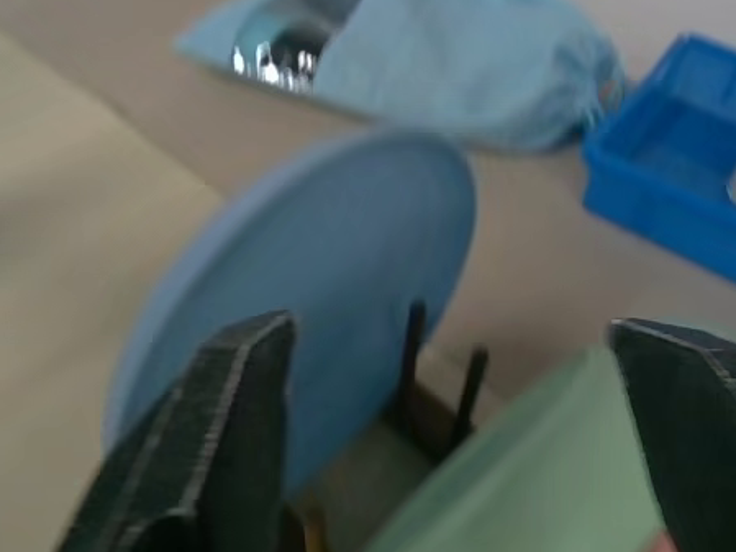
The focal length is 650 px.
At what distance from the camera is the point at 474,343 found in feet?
1.151

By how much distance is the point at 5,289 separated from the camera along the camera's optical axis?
0.379 m

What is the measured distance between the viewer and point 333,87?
0.484 m

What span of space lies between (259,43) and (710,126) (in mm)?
363

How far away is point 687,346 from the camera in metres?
0.079

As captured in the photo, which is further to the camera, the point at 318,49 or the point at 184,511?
the point at 318,49

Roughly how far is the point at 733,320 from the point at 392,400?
0.225 meters

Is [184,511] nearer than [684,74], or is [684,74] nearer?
[184,511]

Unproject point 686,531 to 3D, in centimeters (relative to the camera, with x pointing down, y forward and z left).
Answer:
(3.1, 7.7, -3.9)

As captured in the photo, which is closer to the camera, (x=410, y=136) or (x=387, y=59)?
(x=410, y=136)

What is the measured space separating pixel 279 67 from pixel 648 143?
298 mm

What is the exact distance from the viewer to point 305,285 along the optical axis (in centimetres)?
21.5

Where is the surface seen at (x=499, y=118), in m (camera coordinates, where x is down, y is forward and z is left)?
(-0.111, 0.452, -0.092)

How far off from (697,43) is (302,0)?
1.076 feet

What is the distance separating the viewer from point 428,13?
52.6 cm

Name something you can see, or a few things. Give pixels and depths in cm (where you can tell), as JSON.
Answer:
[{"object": "green plate", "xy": [528, 528]}, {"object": "blue plate", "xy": [317, 264], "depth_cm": 21.3}]

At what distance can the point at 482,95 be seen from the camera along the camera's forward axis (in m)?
0.461

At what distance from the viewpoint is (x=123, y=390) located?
0.543 feet
